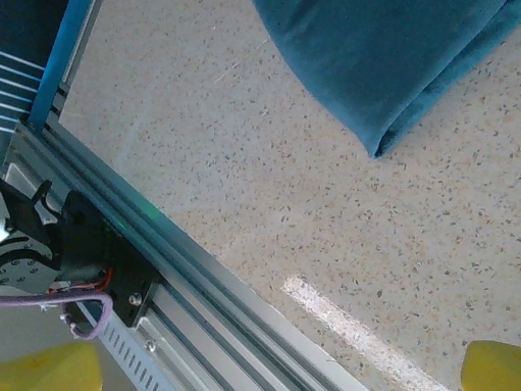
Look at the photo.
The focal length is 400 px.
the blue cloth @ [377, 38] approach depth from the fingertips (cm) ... 22.3
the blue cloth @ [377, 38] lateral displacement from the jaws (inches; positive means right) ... +2.6
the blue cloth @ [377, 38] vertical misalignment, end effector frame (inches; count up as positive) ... +2.3
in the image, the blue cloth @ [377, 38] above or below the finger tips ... above
